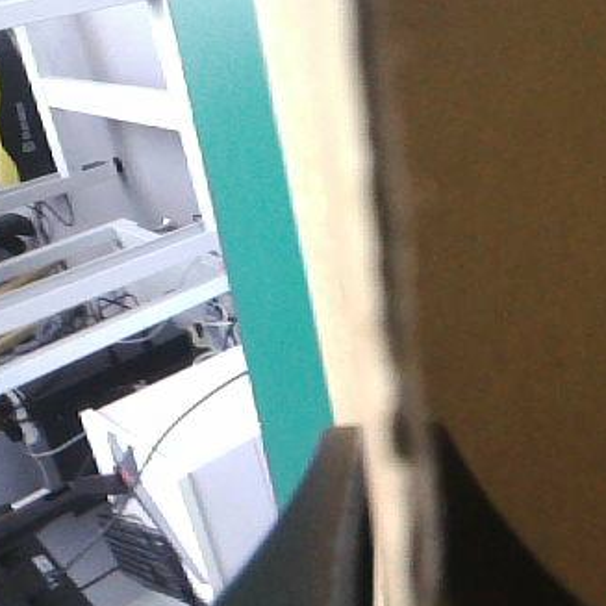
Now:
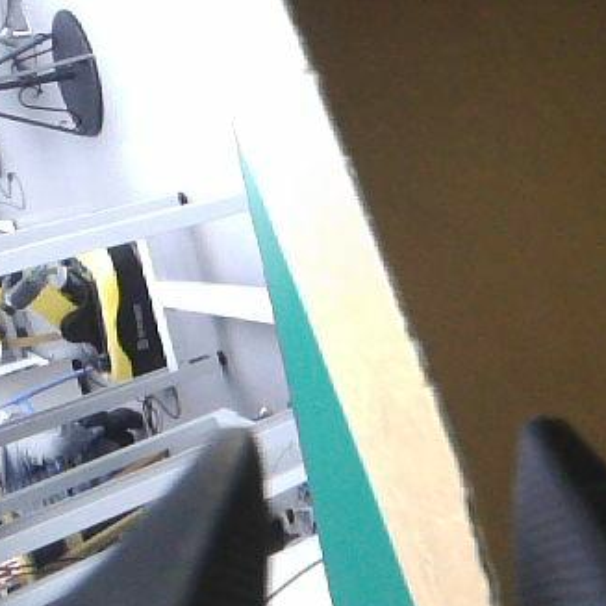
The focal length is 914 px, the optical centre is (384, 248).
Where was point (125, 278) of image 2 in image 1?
[4, 73]
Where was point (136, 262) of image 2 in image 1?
[15, 54]
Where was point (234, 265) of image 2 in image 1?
[128, 63]
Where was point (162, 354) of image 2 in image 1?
[51, 158]
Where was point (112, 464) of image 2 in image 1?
[3, 273]
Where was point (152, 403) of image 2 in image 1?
[43, 209]
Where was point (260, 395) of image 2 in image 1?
[163, 206]
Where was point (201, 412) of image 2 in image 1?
[98, 221]
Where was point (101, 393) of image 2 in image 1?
out of view
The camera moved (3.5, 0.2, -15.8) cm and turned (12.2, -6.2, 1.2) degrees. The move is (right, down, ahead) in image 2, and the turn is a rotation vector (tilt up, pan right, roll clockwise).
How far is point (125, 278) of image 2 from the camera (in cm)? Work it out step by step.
Match in image 1: (4, 73)
Lens distortion: small
Corrected for the turn = (4, 73) rotated by (-12.2, 6.2, -1.2) degrees = (119, 279)
Parallax in x = 119 - 125 = -6 px, too small to triangulate
Depth ≈ 372.5 cm
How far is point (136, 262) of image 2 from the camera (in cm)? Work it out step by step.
Match in image 1: (15, 54)
Lens distortion: small
Corrected for the turn = (15, 54) rotated by (-12.2, 6.2, -1.2) degrees = (130, 261)
Parallax in x = 130 - 136 = -6 px, too small to triangulate
Depth ≈ 373.9 cm
